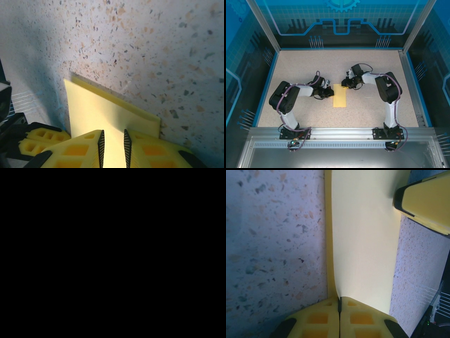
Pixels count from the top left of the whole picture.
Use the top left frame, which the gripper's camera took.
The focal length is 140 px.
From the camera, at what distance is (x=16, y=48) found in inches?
10.66

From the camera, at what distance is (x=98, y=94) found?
10.5 centimetres

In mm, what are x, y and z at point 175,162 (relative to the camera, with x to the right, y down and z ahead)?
(25, 31, 54)

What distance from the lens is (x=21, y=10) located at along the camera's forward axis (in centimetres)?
19.1

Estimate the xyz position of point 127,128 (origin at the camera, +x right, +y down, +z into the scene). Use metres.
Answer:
(0.010, 0.029, 0.092)

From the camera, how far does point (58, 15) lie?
0.122 m

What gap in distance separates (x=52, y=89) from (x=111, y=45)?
127 mm

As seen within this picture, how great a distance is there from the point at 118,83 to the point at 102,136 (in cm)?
3.5

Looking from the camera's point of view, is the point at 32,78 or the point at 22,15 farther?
the point at 32,78

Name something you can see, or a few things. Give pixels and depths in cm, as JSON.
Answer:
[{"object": "flat paper", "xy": [101, 112], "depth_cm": 10.9}]

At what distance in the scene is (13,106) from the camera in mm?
555

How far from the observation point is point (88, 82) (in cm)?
11.5

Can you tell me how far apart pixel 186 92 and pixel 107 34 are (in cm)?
5.6

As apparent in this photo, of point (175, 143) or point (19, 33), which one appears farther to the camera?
point (19, 33)

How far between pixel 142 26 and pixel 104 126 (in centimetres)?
7.9

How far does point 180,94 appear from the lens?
62mm

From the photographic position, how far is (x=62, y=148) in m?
0.064

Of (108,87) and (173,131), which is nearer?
(173,131)
